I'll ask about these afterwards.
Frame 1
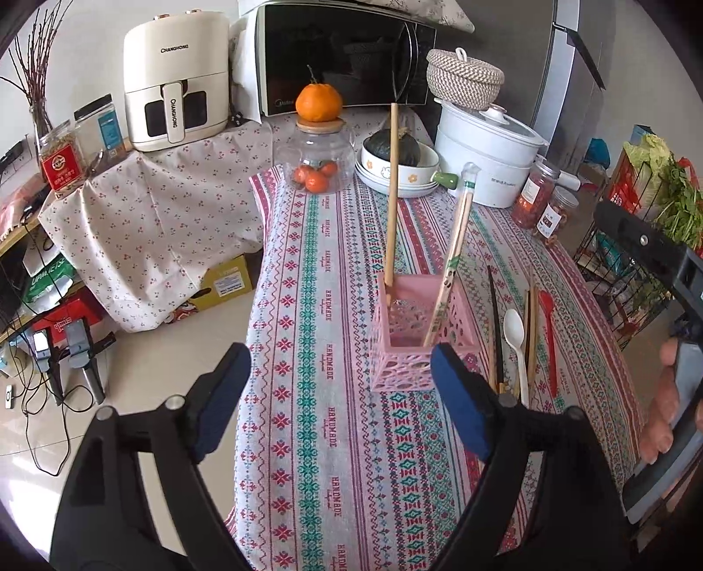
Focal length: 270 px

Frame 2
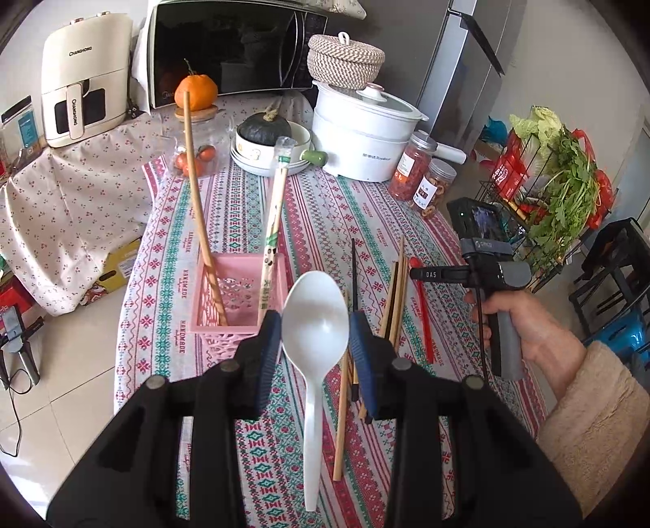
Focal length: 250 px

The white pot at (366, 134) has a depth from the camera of 418 millimetres.
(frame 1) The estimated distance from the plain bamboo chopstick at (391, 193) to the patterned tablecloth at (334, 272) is 181 millimetres.
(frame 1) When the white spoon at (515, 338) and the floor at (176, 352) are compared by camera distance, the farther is the floor.
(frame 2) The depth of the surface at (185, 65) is 347 millimetres.
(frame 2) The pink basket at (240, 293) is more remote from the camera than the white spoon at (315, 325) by 115 millimetres.
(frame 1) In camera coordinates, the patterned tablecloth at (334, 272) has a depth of 347 millimetres.
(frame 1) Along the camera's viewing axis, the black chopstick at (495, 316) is 314 millimetres out.
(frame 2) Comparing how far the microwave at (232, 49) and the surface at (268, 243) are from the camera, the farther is the microwave at (232, 49).
